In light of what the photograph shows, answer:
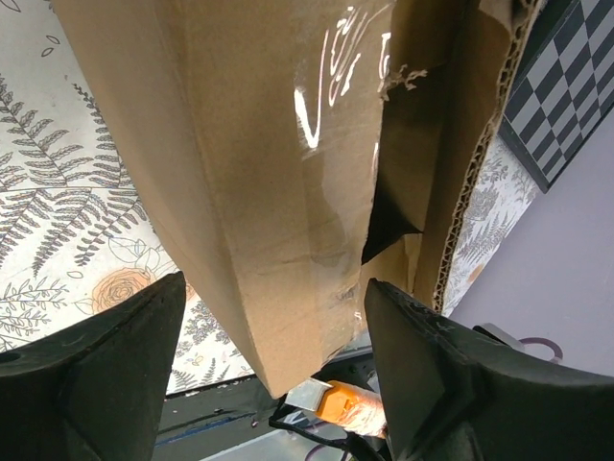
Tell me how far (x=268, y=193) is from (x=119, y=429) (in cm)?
6.3

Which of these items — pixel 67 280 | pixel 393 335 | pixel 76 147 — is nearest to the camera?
pixel 393 335

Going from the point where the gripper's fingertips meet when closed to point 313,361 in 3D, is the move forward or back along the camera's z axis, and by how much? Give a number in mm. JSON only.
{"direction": "forward", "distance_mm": 39}

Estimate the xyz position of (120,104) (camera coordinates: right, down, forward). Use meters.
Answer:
(-0.062, -0.042, 0.133)

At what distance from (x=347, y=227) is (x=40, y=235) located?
0.158 metres

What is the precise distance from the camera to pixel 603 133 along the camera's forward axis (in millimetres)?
650

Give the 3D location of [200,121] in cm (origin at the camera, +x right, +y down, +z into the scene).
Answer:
(-2.2, -2.2, 8.3)

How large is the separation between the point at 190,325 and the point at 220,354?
62 mm

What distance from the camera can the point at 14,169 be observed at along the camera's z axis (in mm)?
174

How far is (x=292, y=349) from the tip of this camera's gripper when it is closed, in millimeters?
35

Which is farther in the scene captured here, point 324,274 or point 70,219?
point 70,219

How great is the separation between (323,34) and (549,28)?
37.7 cm

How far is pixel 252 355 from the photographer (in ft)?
0.540

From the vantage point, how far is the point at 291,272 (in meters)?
0.135

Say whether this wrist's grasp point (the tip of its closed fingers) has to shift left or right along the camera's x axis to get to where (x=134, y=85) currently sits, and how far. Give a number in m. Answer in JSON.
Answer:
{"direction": "left", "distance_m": 0.035}

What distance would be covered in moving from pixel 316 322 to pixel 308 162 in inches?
3.18

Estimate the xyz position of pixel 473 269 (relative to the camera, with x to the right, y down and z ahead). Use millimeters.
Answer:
(274, 64, 696)

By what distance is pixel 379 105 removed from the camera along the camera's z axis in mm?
109

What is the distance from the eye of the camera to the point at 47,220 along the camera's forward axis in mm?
196

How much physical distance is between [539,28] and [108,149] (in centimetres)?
36.4

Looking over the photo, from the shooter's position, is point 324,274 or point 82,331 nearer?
point 82,331

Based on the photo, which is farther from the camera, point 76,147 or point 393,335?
point 76,147

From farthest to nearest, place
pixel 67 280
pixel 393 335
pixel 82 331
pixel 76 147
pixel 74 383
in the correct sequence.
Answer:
1. pixel 67 280
2. pixel 76 147
3. pixel 393 335
4. pixel 82 331
5. pixel 74 383

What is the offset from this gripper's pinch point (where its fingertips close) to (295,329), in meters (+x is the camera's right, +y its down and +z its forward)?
(0.006, 0.018, 0.012)

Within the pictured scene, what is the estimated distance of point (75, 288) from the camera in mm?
227

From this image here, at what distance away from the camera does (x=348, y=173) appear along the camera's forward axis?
11.9 cm

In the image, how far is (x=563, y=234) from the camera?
2.220 ft
